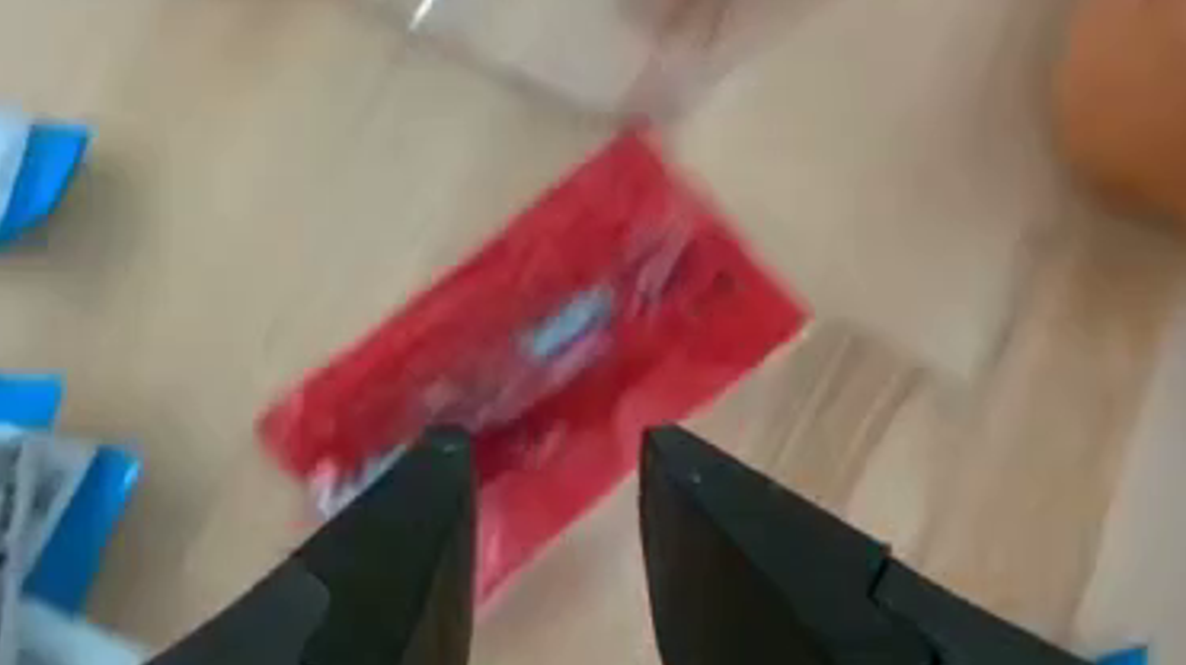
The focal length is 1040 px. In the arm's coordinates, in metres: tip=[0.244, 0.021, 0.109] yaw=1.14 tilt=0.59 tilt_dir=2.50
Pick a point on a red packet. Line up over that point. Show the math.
Red packet: pixel (538, 356)
Where the gripper would land: (436, 499)
Offset right in the image ≈ 0.022 m
Offset up in the image ≈ 0.031 m
Image right, in the arm's axes = (cos(yaw), sin(yaw)) = (cos(1.14), sin(1.14)) = (0.418, 0.909)
Image up, in the arm's axes = (-sin(yaw), cos(yaw)) = (-0.909, 0.418)
Move = offset right * image right + offset up * image up = 0.022 * (0.418, 0.909) + 0.031 * (-0.909, 0.418) = (-0.019, 0.033) m
Goal = tip + move = (0.244, 0.021) + (-0.019, 0.033) = (0.225, 0.054) m
Length of the move = sqrt((-0.019)^2 + 0.033^2) = 0.038 m
Lined up before the move (within 0.02 m)? 0.038 >= 0.02, so no
